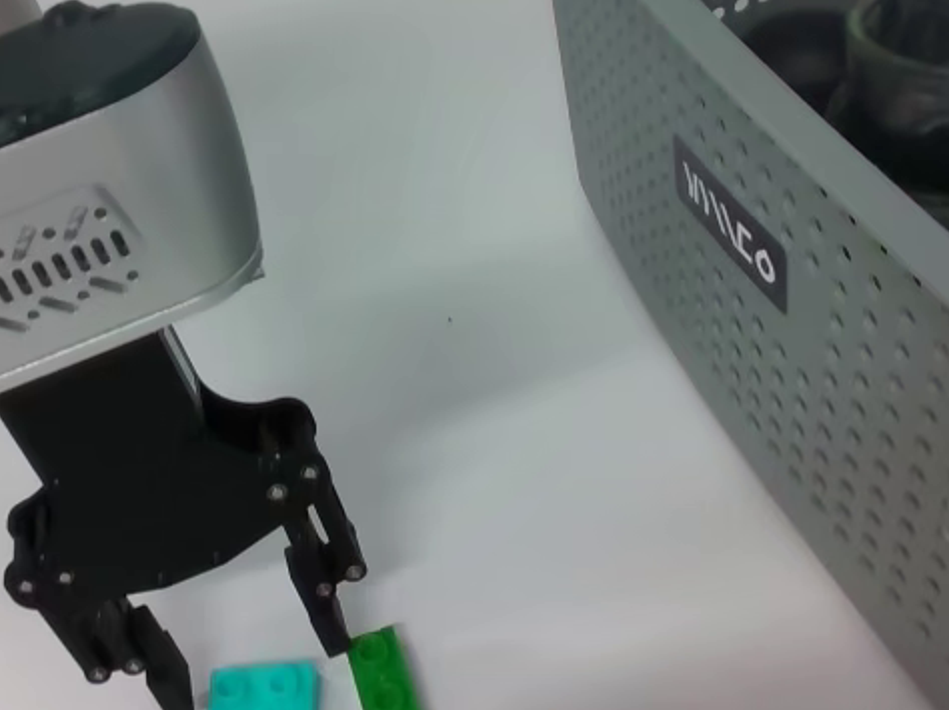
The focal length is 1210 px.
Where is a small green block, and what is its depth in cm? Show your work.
Pixel: (385, 689)
Edges: (359, 697), (410, 680)
Size in the image = √((410 - 359)² + (697 - 680)²) = 54 px
True size ≈ 1.5 cm
Depth = focal length × true size / size in the image = 1210 × 1.5 / 54 = 33.6 cm
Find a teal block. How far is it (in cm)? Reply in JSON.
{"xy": [261, 705], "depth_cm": 35.0}
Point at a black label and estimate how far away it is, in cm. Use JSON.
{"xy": [737, 231], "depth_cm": 30.3}
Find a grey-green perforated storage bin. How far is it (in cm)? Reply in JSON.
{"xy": [793, 279], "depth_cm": 28.2}
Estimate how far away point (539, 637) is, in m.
0.353
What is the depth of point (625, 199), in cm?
39.9
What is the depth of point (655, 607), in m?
0.351
